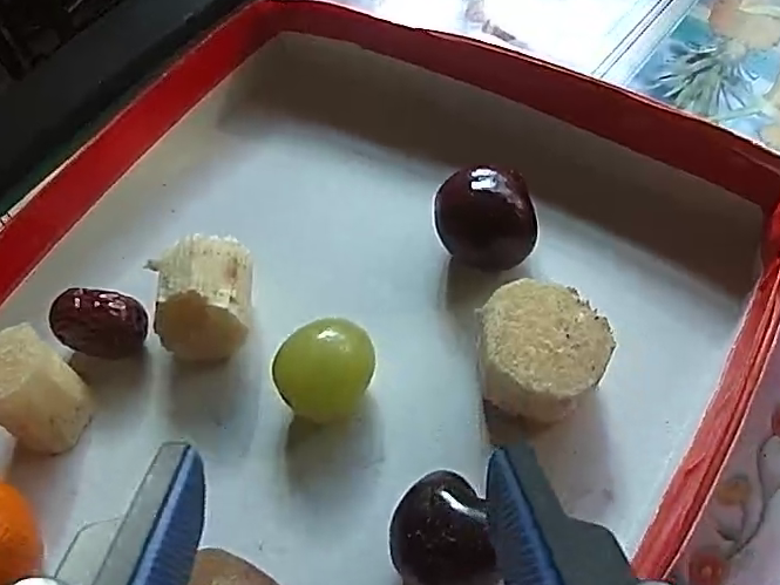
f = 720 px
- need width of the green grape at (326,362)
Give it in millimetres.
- approx. 23 mm
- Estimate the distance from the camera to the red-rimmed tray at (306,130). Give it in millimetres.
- approx. 248 mm
